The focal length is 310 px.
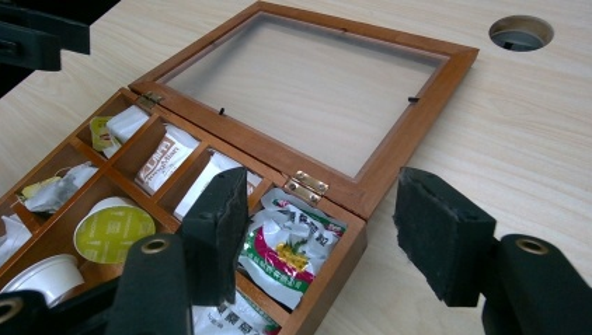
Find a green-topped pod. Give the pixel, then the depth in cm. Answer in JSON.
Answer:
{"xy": [114, 233], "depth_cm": 22.3}

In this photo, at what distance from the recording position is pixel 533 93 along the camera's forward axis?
0.795 ft

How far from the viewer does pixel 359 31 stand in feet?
0.99

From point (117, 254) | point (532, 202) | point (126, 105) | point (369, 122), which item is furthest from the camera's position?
point (126, 105)

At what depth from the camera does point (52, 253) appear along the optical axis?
0.23 metres

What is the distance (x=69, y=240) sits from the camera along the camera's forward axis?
0.23 m

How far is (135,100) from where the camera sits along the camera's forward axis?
10.64 inches

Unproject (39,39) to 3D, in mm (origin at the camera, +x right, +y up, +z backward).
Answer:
(-158, 79, -187)

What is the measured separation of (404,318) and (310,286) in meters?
0.07

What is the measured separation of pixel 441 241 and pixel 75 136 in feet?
0.99

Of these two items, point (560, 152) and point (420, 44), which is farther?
point (420, 44)

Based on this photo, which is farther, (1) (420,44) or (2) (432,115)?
(1) (420,44)

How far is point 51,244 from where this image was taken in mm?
224

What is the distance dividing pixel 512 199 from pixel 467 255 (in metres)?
0.18

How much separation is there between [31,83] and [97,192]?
1.053ft

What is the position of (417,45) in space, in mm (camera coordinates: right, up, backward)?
(109, 110, -272)

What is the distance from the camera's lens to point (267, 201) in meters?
0.19

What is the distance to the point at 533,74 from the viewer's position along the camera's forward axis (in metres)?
0.25
